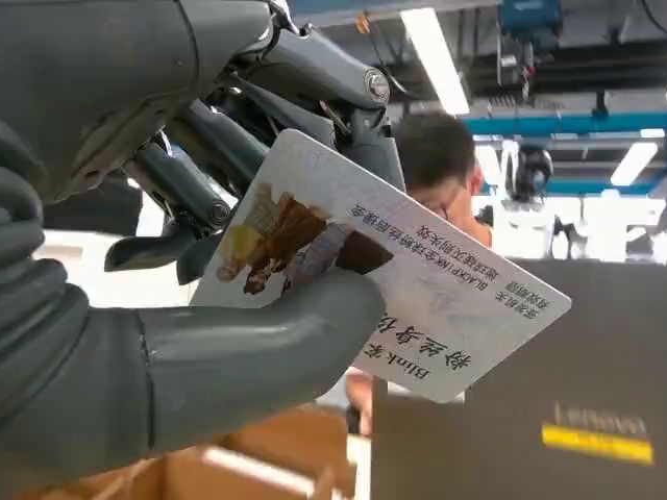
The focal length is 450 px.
(1) How much distance separates the camera from pixel column 87, row 265? Answer in a sentence.
Solution: I'd say 62.1 cm.
(2) Not the pixel distance, the real one: how far is pixel column 544, row 340 from pixel column 87, row 265? Tell me briefly.
Solution: Best guess: 57.1 cm.
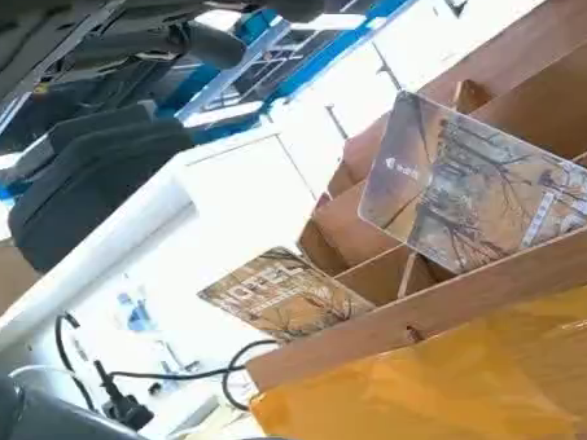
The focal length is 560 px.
(3) How much distance separates the camera from pixel column 518, row 102? Answer in a sentence.
Solution: I'd say 23.5 cm.
(4) Not the pixel distance, the real one: how far is pixel column 518, row 102 from pixel column 515, row 187? Tell me briefly.
Solution: Best guess: 7.4 cm.
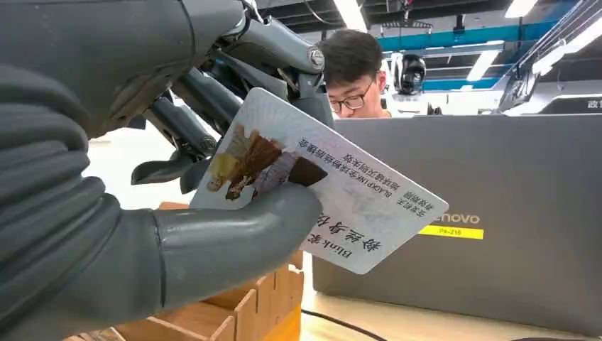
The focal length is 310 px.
(5) How much distance separates the camera from pixel column 362, row 138? Answer in a sentence.
Solution: I'd say 37.7 cm.
(6) Not the pixel distance, the real one: how far is pixel column 362, row 138 from pixel column 343, row 124? Tell me briefly.
Solution: Best guess: 2.8 cm.
